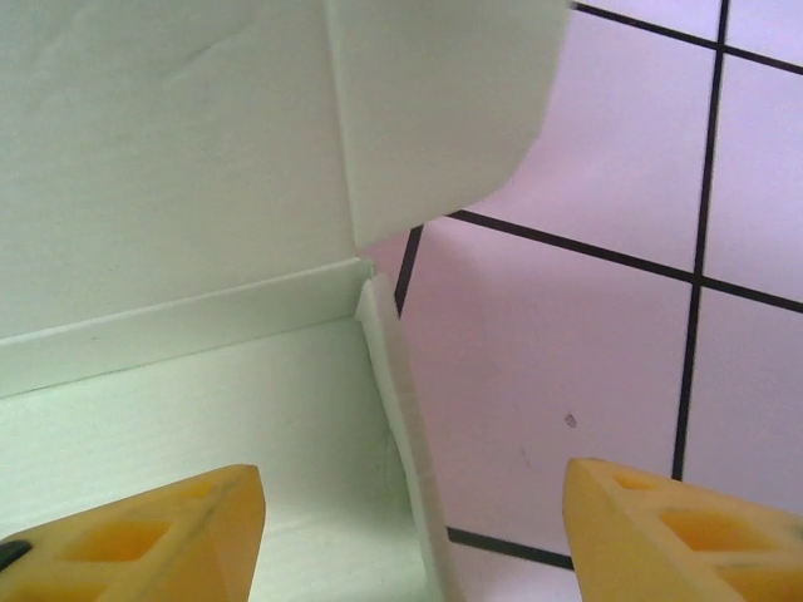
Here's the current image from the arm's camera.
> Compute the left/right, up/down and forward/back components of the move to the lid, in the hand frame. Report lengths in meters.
0.026 to the left / 0.055 up / 0.022 forward
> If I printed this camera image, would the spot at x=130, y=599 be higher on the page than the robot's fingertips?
no
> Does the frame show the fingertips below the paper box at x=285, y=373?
yes
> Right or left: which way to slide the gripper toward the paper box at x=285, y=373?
left
